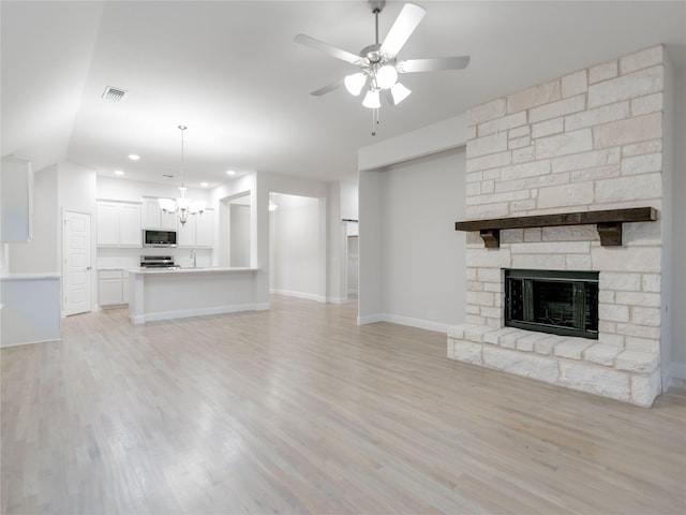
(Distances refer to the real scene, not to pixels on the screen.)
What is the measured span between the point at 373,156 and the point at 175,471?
16.8 ft

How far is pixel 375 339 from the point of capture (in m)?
5.08

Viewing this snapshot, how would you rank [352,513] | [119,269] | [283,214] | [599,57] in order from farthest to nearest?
1. [283,214]
2. [119,269]
3. [599,57]
4. [352,513]

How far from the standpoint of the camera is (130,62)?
331cm

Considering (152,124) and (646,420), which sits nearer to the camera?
(646,420)

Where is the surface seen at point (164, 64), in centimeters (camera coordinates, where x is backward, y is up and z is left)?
(-335, 178, 165)

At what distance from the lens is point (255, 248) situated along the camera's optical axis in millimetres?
7715

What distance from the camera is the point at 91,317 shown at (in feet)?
22.7

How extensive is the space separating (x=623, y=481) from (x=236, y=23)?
385 cm

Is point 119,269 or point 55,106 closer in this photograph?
point 55,106

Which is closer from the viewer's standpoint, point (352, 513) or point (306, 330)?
point (352, 513)

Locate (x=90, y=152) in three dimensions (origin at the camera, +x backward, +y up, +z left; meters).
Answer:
(-6.32, 1.82, 4.40)

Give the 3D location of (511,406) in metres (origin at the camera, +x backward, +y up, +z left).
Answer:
(-2.87, -1.18, -1.34)

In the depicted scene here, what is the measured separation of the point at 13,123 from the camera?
4.01 metres

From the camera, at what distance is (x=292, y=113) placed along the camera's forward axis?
4.54 m

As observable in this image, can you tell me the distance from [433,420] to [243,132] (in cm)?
449

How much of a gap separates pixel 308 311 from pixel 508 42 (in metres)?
5.80

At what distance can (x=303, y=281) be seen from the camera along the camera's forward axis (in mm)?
9898

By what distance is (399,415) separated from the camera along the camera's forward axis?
2695 millimetres

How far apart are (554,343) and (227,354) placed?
352 centimetres

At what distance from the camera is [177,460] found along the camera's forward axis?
2.11m

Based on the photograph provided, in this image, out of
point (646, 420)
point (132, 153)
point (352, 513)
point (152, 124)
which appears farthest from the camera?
point (132, 153)

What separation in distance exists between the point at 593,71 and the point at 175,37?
149 inches
